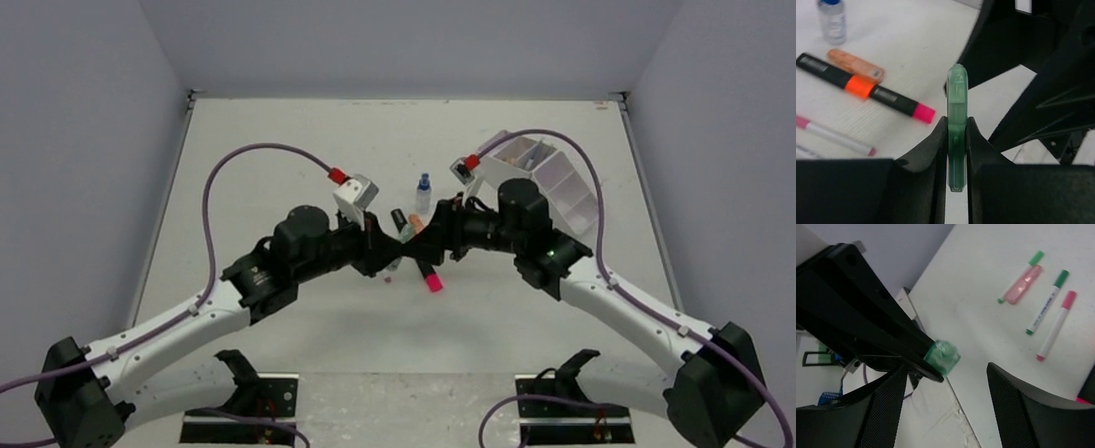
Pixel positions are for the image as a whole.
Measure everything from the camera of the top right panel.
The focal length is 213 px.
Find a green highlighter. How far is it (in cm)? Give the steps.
Location: (957, 99)
Edges: (957, 63), (957, 192)
Size in pixels = 192 - 63 = 129 px
Physical size ~ 7.9 cm
Distance from the camera = focal length * physical size / size in pixels = 213 * 7.9 / 129 = 13.0 cm
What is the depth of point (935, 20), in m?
0.433
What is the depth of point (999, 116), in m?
0.429
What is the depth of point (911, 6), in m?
0.417
